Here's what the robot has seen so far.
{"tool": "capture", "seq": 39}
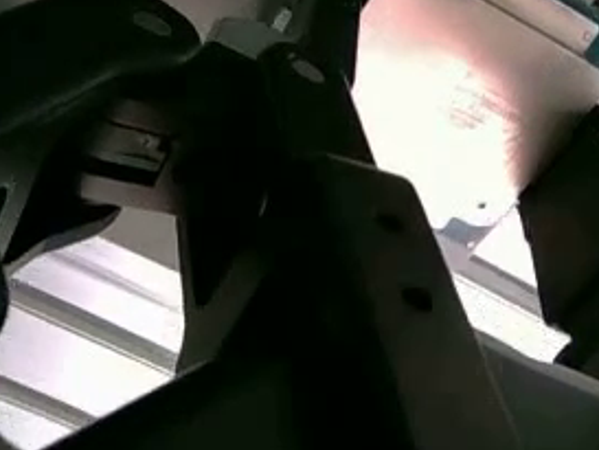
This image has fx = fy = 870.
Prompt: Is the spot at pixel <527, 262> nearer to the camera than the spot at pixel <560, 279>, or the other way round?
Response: The spot at pixel <560, 279>.

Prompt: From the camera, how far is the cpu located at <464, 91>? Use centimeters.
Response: 14.0 cm.

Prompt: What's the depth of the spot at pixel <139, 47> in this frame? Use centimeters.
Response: 10.3 cm.

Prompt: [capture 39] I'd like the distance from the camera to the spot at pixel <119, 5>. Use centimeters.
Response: 10.8 cm.

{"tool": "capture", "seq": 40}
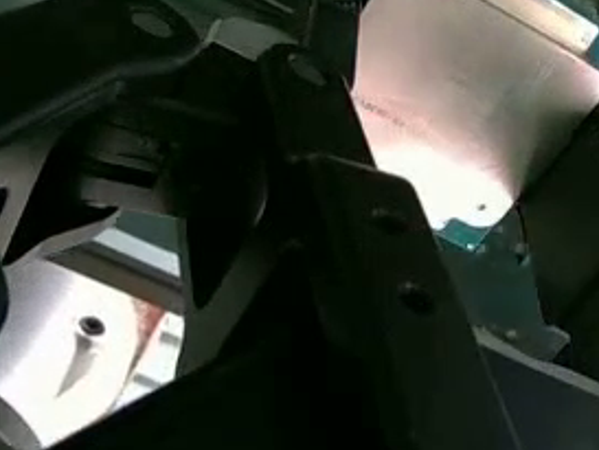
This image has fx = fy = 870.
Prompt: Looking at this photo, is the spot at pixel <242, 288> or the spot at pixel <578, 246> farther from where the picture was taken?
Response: The spot at pixel <578, 246>.

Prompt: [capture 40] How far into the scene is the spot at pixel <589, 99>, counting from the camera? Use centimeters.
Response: 13.9 cm.

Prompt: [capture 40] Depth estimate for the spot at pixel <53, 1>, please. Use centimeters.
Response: 10.2 cm.

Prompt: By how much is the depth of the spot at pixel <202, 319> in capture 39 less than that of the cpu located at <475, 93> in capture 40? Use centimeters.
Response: 3.8 cm.

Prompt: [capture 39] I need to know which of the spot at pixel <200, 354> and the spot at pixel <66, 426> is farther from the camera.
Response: The spot at pixel <66, 426>.

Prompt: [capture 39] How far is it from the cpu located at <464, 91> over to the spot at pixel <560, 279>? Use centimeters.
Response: 3.4 cm.

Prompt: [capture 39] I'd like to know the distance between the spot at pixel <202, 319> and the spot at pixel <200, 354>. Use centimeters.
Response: 0.4 cm.

